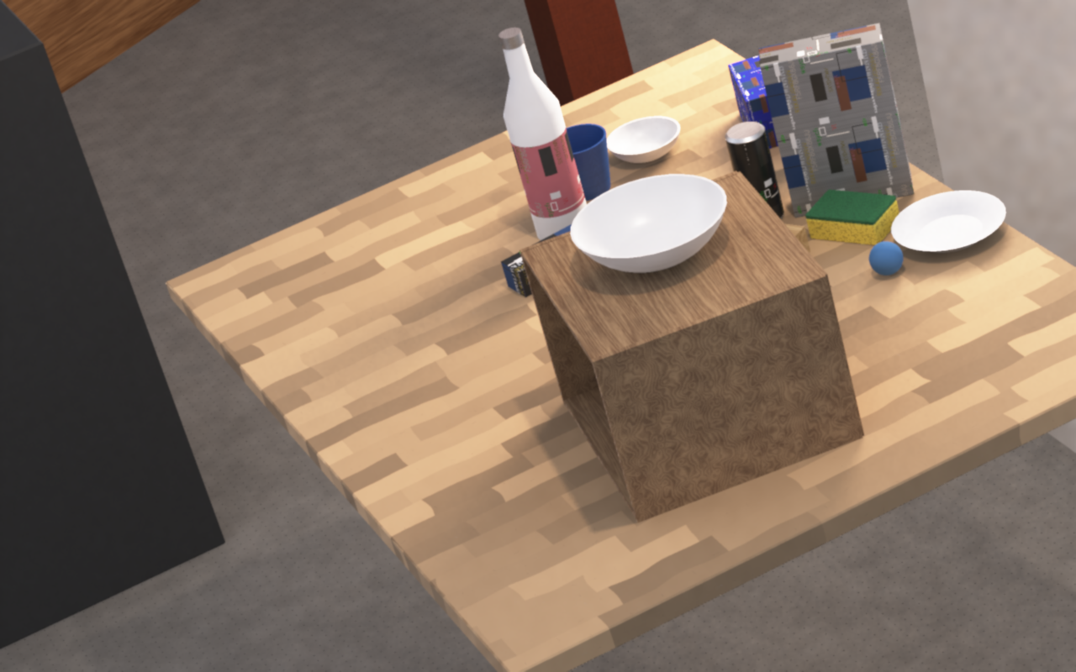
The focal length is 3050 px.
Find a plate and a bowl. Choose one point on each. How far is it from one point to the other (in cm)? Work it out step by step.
Plate: at (948, 221), depth ≈ 389.6 cm
Bowl: at (644, 139), depth ≈ 429.0 cm
Difference in the image plane ≈ 39.7 cm
Depth difference = 429.0 − 389.6 = 39.4 cm
Distance = √(difference in the image plane² + depth difference²) = √(39.7² + 39.4²) = 55.9 cm
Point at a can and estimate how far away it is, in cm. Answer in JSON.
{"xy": [755, 161], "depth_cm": 395.6}
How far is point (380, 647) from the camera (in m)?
4.817
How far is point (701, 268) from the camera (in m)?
3.506
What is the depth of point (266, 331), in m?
4.099
